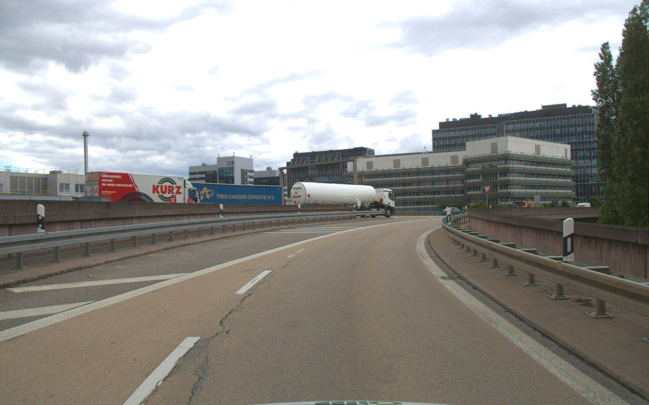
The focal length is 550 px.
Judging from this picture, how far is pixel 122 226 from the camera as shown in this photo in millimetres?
14472

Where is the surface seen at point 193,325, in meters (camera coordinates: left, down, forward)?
(1.68, 1.49, 6.74)

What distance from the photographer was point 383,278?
11.3m

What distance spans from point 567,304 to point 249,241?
1384 cm

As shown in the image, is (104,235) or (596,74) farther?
(596,74)

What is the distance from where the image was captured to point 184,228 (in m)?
18.9

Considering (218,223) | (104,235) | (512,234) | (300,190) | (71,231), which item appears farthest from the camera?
(300,190)

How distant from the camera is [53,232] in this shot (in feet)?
45.2

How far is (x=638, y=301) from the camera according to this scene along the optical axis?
554cm

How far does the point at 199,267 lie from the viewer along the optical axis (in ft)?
41.1

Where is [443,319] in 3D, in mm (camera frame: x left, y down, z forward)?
(-1525, 1543, 7312)

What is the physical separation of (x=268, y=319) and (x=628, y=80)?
106ft

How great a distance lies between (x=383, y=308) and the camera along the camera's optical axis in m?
8.07

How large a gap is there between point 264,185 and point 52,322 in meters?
61.1

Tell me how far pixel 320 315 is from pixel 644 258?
4709 mm

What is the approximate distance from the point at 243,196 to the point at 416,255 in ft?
166

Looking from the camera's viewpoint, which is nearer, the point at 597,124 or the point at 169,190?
the point at 597,124

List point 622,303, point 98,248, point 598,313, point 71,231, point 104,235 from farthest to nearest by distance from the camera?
point 98,248, point 104,235, point 71,231, point 598,313, point 622,303

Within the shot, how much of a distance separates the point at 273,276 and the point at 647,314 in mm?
7170

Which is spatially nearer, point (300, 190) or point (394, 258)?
point (394, 258)

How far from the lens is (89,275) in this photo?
10.8 meters

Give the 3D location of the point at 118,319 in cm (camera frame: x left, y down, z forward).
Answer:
(270, 146, 697)

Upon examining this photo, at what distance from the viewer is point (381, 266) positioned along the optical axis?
527 inches
